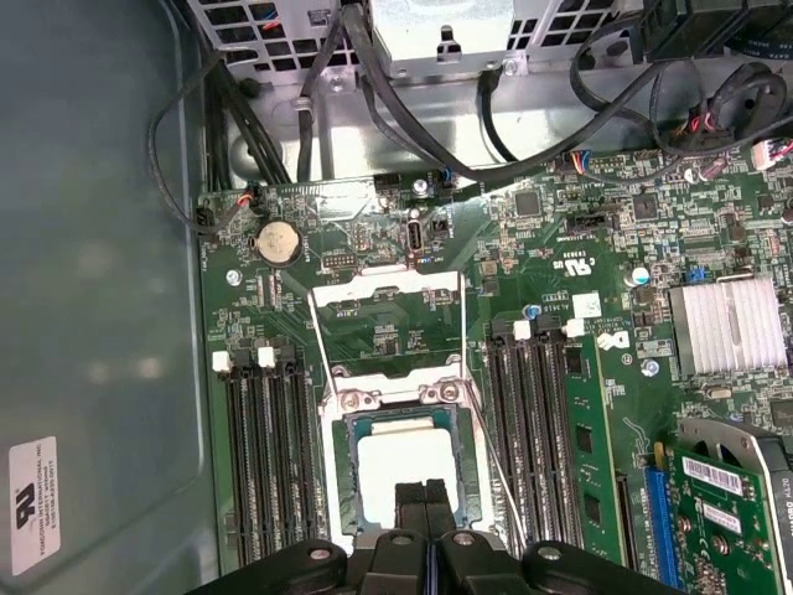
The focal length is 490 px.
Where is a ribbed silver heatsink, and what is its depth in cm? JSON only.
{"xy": [727, 327], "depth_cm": 22.8}
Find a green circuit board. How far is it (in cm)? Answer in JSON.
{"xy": [549, 244], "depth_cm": 24.1}
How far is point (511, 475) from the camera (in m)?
0.227
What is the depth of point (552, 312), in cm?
23.6
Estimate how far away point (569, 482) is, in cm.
22.6
